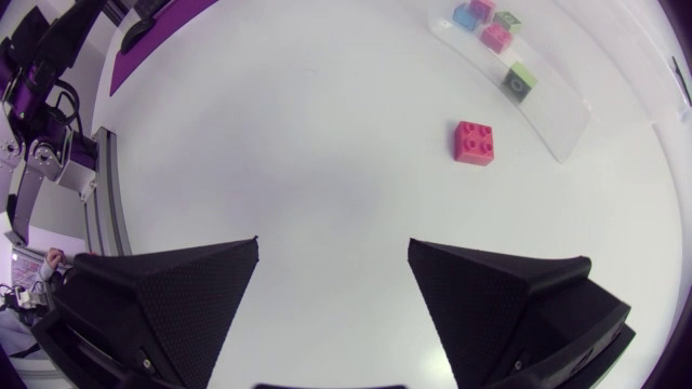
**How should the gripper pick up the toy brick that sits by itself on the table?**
Close the jaws gently on two opposite flat sides, then lift it straight up.

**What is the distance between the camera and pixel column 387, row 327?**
17.0 centimeters

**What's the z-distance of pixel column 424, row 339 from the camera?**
16.1 centimeters

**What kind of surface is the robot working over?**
A smooth white tabletop

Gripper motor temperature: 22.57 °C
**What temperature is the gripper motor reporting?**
The gripper motor is reporting 22.57 °C.

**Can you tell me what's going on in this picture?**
A wide-angle view past two black gripper fingers shows a white table with a lone pinkish-red toy brick, a clear tray holding a few more colourful bricks, and robot hardware off to the left.

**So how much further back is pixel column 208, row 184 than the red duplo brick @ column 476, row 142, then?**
5.0 centimeters

